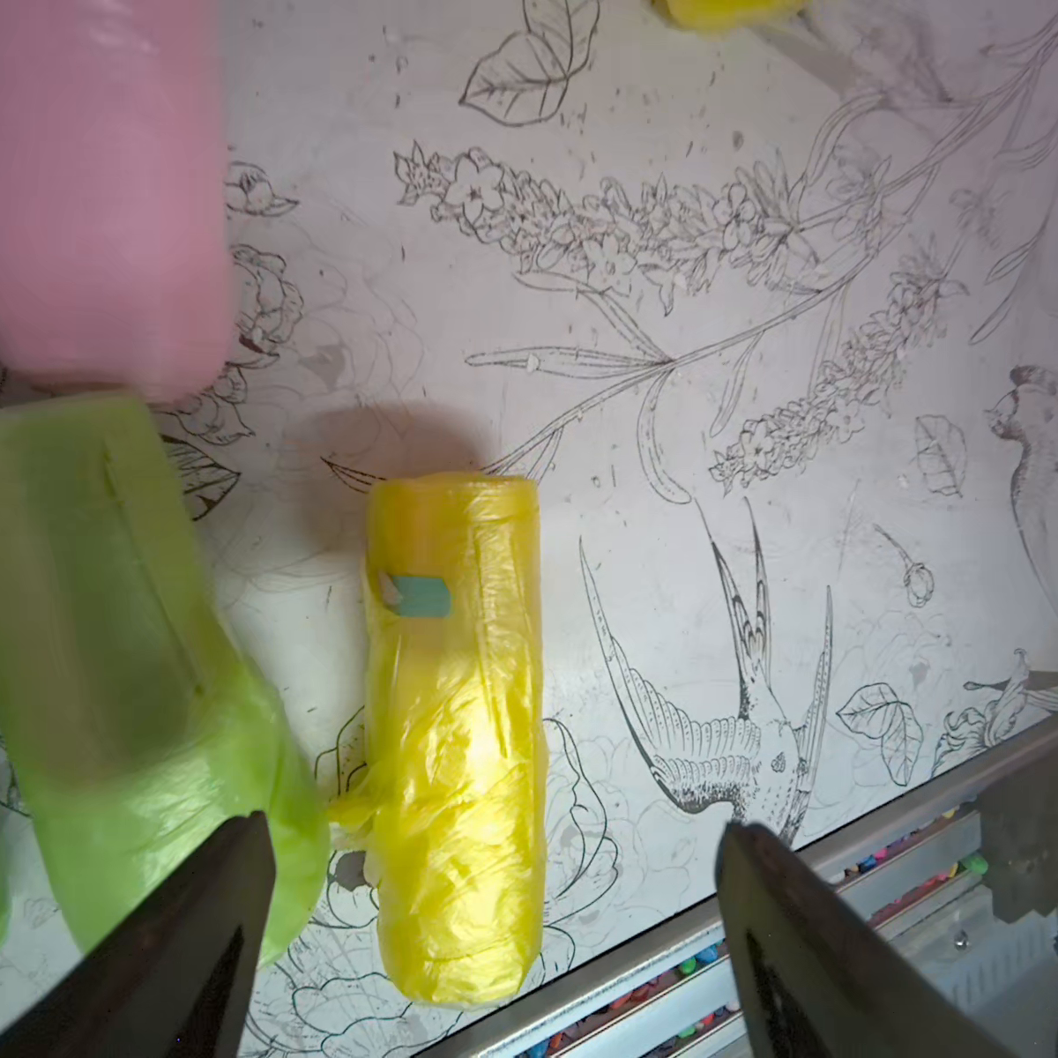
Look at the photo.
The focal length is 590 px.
**Question:** Suppose the camera faces due south. Is the pink roll at x=78, y=85 on the west or east side of the yellow roll at x=442, y=809? Answer in JSON.
**Answer:** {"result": "east"}

**Question:** Does nudging the pink roll at x=78, y=85 on its left side, as the camera sees it, move it closer or farther, relative to the yellow roll at x=442, y=809? Answer in JSON.
**Answer:** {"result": "closer"}

**Question:** Gust hitting the green roll at x=142, y=721 on its centre-facing side: would it move right or left in the photo? Answer in JSON.
**Answer:** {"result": "left"}

**Question:** If you stood in front of the camera looking at it, would the green roll at x=142, y=721 be on your right? Answer in JSON.
**Answer:** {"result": "yes"}

